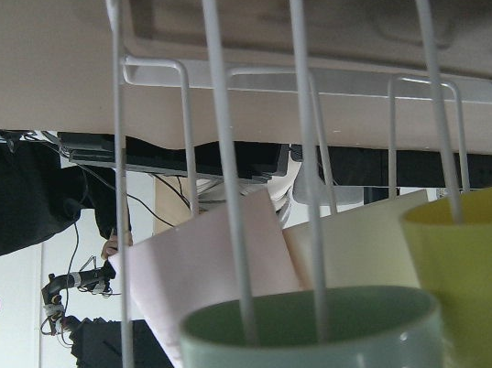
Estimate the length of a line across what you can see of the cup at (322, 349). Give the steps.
Real size ≈ 7.0 cm
Opposite edges: (182, 349), (441, 349)
Size in pixels = 441 - 182 = 259 px
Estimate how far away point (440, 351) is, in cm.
11.6
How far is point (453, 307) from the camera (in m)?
0.132
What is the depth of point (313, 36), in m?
0.208
